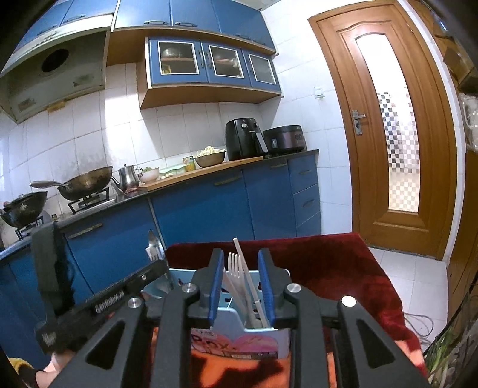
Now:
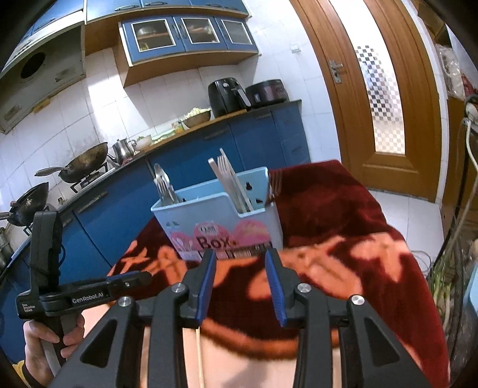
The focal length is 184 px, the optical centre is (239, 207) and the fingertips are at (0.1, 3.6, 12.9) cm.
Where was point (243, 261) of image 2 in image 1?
[241, 364]
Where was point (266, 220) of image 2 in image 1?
[277, 336]
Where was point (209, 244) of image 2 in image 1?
[203, 342]
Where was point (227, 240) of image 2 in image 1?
[226, 345]
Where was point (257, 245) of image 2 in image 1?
[260, 353]
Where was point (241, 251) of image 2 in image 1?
[241, 354]
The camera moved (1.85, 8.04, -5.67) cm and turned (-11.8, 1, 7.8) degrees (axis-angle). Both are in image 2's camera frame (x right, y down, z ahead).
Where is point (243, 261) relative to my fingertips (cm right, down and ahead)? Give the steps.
Same point in image 1: (241, 364)
Lens distortion: too large to triangulate
Estimated depth ≈ 26.4 cm
Right of the camera ≈ 0.5 cm
Down from the camera ≈ 8.1 cm
From the fingertips = (right, down, depth) - fingertips = (0.5, 8.1, 26.4) - (0.1, 3.6, 12.9) = (0.4, 4.5, 13.5) cm
Between the fingers? no
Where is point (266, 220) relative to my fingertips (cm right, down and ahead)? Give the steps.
Same point in image 1: (277, 336)
Lens distortion: too large to triangulate
Estimated depth ≈ 24.1 cm
Right of the camera = (x - centre x) · depth / focal length = (266 - 239) · 24.1 / 184 = 3.5 cm
Down from the camera = (y - centre y) · depth / focal length = (220 - 207) · 24.1 / 184 = 1.7 cm
From the fingertips = (right, down, depth) - fingertips = (3.5, 1.7, 24.1) - (0.1, 3.6, 12.9) = (3.4, -1.9, 11.2) cm
Between the fingers? no
